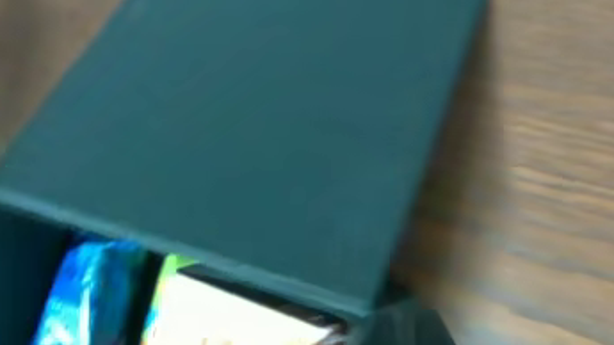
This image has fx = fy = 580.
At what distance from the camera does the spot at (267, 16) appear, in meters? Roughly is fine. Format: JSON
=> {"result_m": 0.31}
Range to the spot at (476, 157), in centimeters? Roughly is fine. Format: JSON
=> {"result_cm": 28}
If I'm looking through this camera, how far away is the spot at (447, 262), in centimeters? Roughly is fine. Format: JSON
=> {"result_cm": 28}
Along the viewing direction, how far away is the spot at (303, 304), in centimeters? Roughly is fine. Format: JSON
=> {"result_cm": 23}
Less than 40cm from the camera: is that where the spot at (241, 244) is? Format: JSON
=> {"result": true}
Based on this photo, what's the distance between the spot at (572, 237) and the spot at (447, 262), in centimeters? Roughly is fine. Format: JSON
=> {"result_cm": 6}
